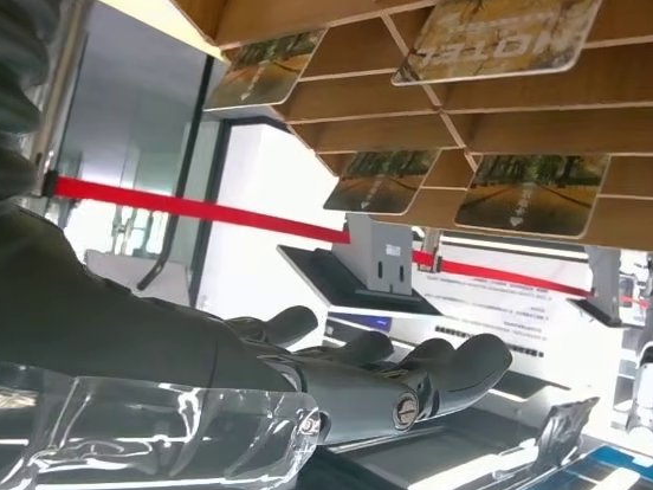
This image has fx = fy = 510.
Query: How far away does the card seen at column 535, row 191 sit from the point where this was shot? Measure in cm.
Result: 20.5 centimeters from the camera.
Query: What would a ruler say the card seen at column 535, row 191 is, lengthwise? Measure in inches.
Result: My estimate is 2.1 inches.
